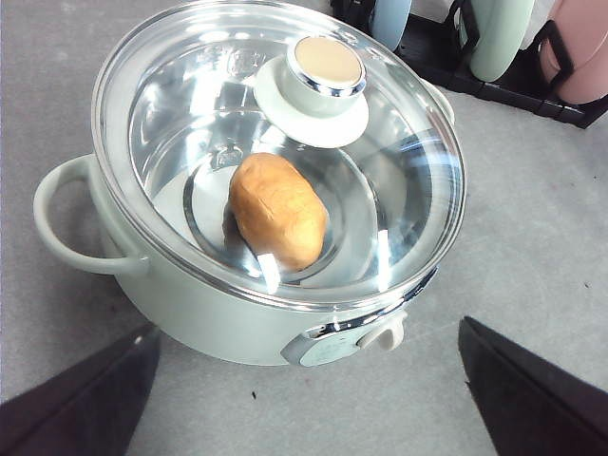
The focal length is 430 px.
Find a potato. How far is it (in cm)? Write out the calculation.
Position in the image: (277, 210)
Endpoints: (249, 156), (305, 267)
Size in the image = sqrt((305 - 249)^2 + (267 - 156)^2) = 124 px
Real size ≈ 8.9 cm
Distance = focal length * real size / size in the image = 430 * 8.9 / 124 = 30.9 cm
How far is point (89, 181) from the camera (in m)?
0.24
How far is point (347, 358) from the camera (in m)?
0.36
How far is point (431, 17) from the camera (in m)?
0.68
